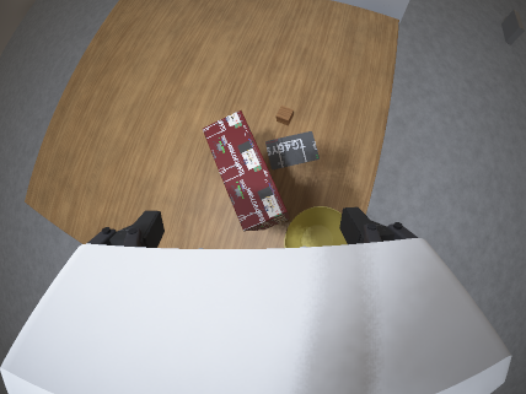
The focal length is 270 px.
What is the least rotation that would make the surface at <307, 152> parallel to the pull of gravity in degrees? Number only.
90
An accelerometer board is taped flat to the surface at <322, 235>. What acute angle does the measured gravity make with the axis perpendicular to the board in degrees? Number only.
1
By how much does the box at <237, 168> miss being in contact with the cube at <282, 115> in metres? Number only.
0.071
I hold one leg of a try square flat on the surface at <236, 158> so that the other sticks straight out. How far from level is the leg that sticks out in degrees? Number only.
90
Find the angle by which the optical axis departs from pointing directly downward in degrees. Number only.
9
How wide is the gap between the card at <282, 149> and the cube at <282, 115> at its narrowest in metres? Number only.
0.019
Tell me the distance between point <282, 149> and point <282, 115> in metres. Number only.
0.058
